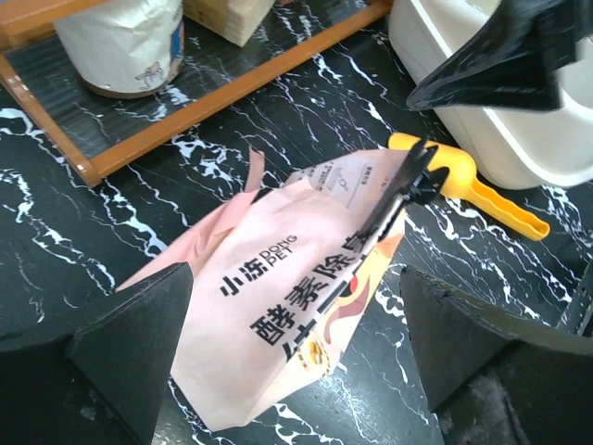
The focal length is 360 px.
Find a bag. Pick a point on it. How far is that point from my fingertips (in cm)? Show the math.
Where the fingertips would meet: pixel (293, 272), depth ≈ 14.9 cm
Bag: pixel (269, 328), depth ≈ 21.2 cm
Ahead = object depth - fingertip depth = 21.2 - 14.9 = 6.3 cm
Right of the fingertips ≈ -1.5 cm
Down from the fingertips ≈ 4.1 cm
Total distance = √(ahead² + right² + down²) = √(6.3² + (-1.5)² + 4.1²) = 7.7 cm
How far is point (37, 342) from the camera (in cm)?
6.4
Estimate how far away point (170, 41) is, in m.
0.339
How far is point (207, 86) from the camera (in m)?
0.430
